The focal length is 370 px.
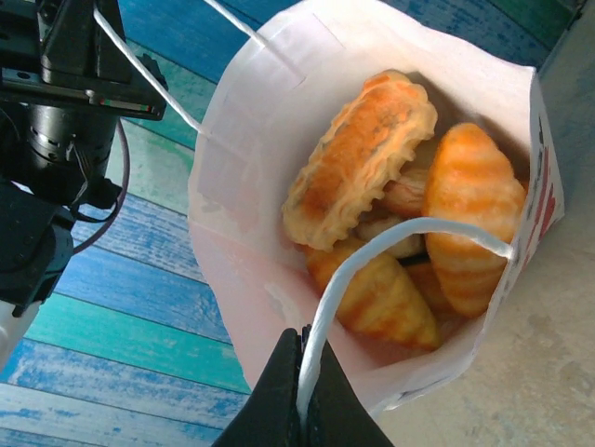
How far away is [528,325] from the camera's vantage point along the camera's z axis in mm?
329

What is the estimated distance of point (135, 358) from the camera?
1.713 ft

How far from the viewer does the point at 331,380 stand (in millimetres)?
68

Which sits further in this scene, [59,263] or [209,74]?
[209,74]

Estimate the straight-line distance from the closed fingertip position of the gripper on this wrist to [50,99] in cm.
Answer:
21.8

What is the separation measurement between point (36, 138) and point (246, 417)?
0.892ft

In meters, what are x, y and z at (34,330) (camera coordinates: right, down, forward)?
(-0.350, 0.145, 0.480)

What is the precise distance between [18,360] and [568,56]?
78.6cm

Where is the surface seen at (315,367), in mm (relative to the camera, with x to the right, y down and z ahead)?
(4, 29, 72)

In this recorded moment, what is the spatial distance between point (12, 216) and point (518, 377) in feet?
1.373

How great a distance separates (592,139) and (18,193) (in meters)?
0.482

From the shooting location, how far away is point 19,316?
0.245 meters

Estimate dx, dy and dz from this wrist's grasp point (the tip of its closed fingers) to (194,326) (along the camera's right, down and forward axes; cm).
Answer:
(-14.9, 11.8, 42.6)

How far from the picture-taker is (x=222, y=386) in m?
0.565

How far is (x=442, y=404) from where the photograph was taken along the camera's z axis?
0.381m

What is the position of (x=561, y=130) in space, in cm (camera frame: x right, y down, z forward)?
(27.4, -9.4, 37.5)

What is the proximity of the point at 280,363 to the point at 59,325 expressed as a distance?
0.528 metres

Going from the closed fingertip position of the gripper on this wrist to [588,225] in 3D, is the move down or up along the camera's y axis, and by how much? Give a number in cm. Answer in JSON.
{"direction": "up", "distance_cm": 2.9}

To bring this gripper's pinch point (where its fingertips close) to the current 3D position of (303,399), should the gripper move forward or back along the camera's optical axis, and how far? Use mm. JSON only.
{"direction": "back", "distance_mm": 28}

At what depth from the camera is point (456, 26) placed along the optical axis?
0.453 metres

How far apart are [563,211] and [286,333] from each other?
0.348 m

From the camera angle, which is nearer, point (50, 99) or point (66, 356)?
point (50, 99)

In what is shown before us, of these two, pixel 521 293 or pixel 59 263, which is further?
pixel 521 293

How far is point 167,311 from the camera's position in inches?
19.99

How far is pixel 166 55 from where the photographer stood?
15.93 inches

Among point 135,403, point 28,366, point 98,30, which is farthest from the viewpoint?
point 135,403

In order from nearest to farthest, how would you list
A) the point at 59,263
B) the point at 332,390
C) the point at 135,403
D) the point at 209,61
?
the point at 332,390, the point at 59,263, the point at 209,61, the point at 135,403
